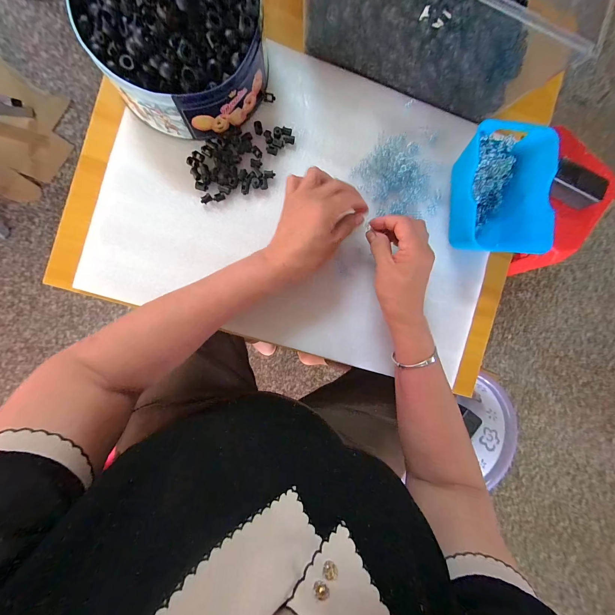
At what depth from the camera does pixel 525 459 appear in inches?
37.40

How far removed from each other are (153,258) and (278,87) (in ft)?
0.898

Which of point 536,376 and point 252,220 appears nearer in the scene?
point 252,220

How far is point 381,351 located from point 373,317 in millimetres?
49

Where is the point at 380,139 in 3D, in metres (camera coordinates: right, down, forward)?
(0.098, -0.225, 0.369)

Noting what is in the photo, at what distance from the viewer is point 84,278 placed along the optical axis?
33.7 centimetres

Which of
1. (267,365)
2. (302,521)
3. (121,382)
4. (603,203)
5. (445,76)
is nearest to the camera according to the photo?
(302,521)

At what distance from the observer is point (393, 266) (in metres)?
0.310

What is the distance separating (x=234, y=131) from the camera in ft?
1.128

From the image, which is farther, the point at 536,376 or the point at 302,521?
the point at 536,376

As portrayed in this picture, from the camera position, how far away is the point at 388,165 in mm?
364

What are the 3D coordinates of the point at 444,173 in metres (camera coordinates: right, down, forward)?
(0.189, -0.185, 0.380)

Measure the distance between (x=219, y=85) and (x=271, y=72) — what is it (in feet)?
0.290

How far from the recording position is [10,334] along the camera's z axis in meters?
0.780

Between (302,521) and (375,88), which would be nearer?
(302,521)

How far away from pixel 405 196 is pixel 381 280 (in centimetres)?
13.4

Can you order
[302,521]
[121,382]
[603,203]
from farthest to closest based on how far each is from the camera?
[603,203] > [121,382] > [302,521]

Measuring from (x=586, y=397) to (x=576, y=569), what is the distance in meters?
0.620

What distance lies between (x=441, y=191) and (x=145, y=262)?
1.321 feet

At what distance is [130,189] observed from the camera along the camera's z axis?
33.6 centimetres

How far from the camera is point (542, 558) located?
94.8cm

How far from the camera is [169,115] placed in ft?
1.025

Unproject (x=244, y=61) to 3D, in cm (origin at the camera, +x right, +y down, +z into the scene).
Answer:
(-7.0, -27.3, 30.5)
